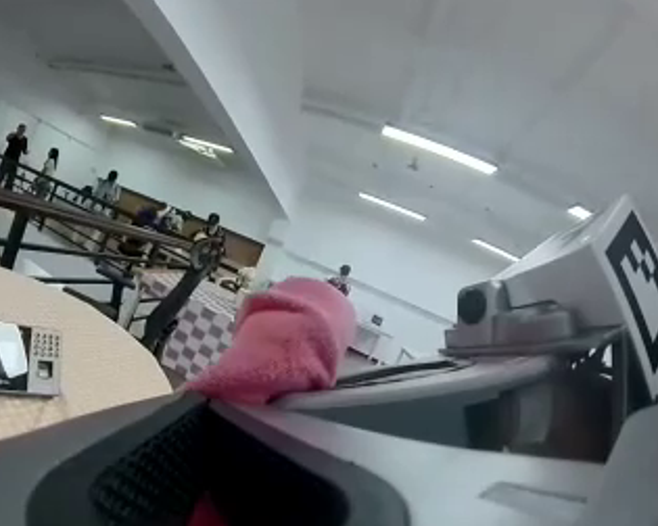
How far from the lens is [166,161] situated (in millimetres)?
6081

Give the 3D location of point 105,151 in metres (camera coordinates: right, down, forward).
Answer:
(-5.171, -2.767, 5.947)

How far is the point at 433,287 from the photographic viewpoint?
717.1 centimetres

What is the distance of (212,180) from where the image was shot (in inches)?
247.59

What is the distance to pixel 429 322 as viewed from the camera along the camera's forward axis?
7.075 metres

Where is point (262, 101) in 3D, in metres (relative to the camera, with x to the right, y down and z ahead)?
(-0.599, -1.682, 3.012)

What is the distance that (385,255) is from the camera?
711.8cm

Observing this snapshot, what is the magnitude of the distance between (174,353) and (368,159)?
5125mm

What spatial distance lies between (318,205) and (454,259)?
125.54 inches

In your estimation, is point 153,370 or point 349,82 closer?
point 153,370

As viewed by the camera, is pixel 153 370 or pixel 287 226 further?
pixel 287 226

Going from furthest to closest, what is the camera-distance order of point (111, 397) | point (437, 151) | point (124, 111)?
point (124, 111), point (437, 151), point (111, 397)

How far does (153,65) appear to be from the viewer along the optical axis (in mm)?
4061

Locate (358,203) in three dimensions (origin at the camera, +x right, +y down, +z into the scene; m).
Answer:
(0.660, -1.283, 7.111)

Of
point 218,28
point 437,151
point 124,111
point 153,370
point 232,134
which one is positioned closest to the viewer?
point 153,370

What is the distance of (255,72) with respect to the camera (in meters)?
2.620

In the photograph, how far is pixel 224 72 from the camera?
2079 millimetres

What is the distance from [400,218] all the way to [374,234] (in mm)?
665

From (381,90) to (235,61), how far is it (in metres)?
2.225

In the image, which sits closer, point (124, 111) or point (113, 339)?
point (113, 339)

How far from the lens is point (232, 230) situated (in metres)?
6.327

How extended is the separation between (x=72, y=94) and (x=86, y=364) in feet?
23.632

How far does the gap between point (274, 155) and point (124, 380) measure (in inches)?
153.64
